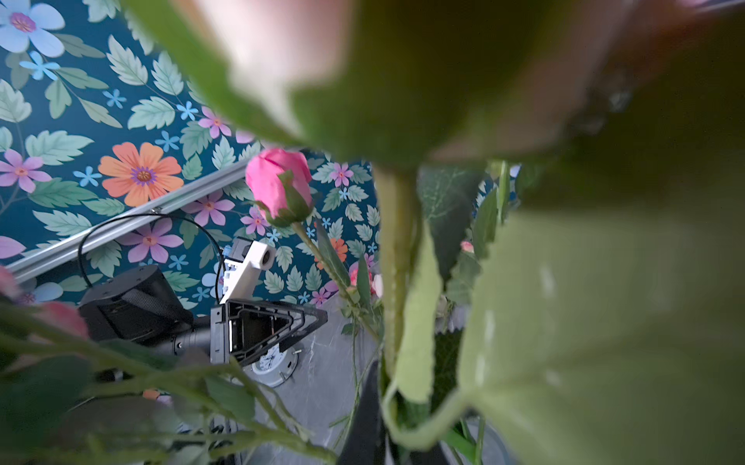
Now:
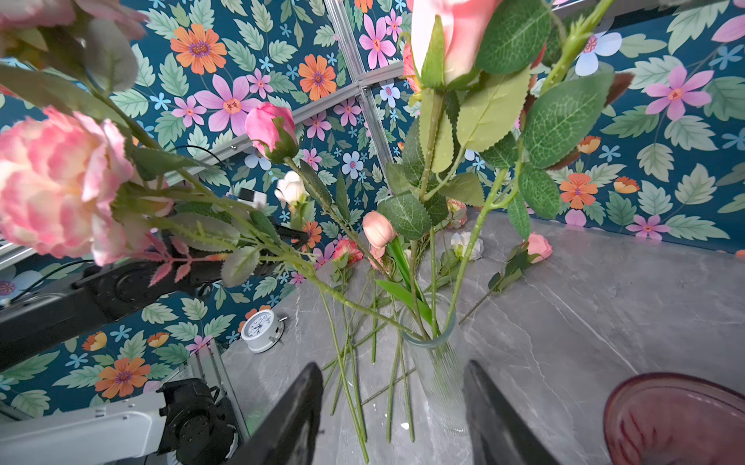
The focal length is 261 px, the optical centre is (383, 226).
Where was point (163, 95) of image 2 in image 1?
[190, 106]
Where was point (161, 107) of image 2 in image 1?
[187, 119]
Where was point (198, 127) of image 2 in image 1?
[224, 139]
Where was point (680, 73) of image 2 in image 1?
out of view
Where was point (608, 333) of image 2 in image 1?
out of view
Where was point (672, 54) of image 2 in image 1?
out of view
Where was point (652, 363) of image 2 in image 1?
out of view
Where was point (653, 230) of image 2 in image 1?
out of view
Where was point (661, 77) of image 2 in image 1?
out of view
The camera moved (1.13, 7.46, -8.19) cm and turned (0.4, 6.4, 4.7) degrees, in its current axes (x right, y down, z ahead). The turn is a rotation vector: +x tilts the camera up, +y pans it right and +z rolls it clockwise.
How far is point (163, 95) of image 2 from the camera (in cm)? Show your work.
Match in image 1: (190, 106)
Lens distortion: small, but non-square pixels can throw off triangulation
Depth by eye ≈ 55.6 cm
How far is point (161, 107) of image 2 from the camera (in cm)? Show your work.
Match in image 1: (187, 119)
Lens distortion: small, but non-square pixels can throw off triangulation
Depth by eye ≈ 55.7 cm
